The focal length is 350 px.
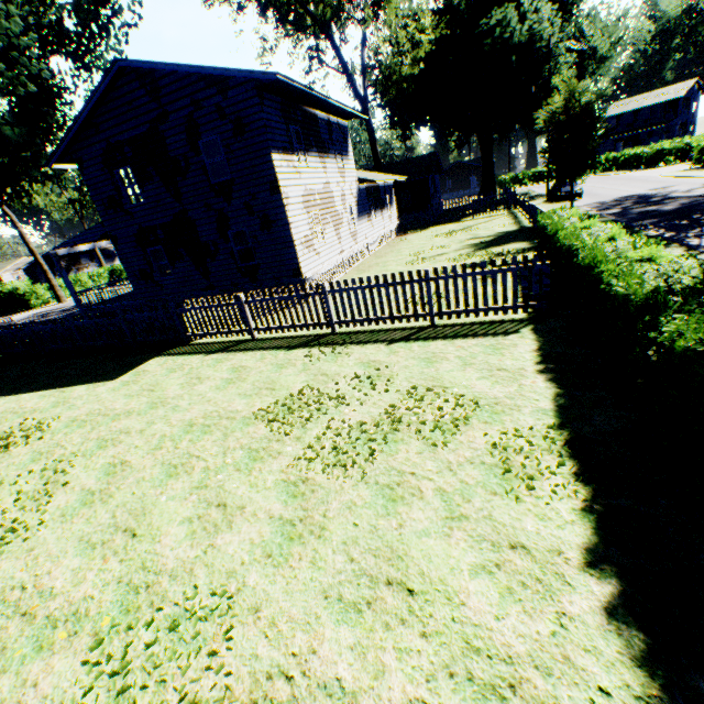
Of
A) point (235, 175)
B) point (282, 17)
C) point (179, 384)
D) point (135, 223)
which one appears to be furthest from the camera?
point (282, 17)

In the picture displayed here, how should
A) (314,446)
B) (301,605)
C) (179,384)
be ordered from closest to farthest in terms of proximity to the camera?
1. (301,605)
2. (314,446)
3. (179,384)

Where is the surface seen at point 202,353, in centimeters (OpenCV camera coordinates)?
(-512, 6, 1209)

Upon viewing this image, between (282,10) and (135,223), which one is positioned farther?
(282,10)

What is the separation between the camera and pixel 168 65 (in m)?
12.7

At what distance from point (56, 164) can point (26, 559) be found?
62.4 feet

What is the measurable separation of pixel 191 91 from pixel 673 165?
51.3 m

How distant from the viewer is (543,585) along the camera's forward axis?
3381mm

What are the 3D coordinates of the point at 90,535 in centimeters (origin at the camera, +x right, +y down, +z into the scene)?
(-388, 272, 523)

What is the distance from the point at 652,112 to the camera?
61219mm

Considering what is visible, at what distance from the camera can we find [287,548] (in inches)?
171

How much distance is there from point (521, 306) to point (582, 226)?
3.32 metres

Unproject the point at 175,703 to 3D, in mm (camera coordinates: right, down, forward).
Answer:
(-1565, 3116, 3121)

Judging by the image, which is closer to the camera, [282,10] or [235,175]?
[235,175]

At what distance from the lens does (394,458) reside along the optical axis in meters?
5.42

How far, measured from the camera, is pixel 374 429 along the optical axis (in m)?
6.10

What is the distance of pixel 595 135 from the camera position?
759 inches

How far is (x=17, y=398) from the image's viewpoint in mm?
11734

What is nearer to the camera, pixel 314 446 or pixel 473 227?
pixel 314 446

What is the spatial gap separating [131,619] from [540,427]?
5.83m

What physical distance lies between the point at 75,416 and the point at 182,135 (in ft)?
38.1

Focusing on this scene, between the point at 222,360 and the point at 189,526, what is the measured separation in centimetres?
670

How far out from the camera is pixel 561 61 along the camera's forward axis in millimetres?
35812
